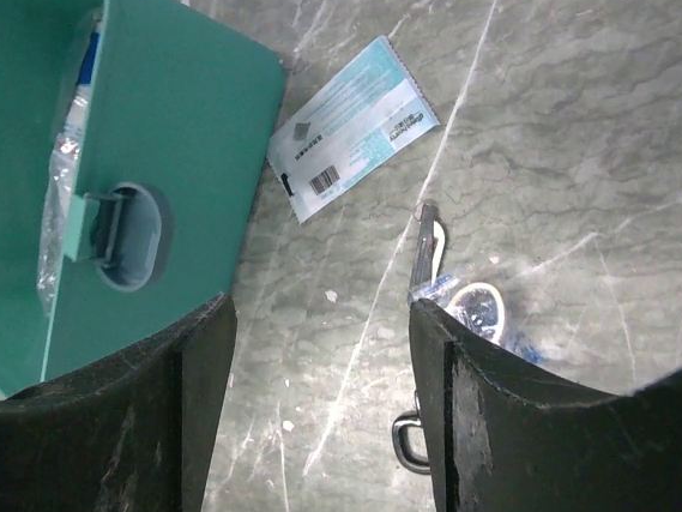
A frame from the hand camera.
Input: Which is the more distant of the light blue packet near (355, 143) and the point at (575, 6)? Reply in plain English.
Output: The light blue packet near (355, 143) is deeper.
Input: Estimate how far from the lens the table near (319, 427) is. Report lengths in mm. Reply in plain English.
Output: 296 millimetres or so.
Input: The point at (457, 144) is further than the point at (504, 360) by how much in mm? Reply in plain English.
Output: I'd say 149 millimetres.
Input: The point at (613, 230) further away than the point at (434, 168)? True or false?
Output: false
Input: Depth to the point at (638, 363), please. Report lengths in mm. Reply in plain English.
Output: 209 millimetres, roughly.
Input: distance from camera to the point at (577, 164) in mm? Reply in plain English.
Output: Close to 214 millimetres.
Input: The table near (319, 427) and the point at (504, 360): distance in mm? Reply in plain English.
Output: I'd say 228 millimetres.
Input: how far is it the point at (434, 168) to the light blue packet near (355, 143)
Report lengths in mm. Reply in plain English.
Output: Approximately 48 millimetres.
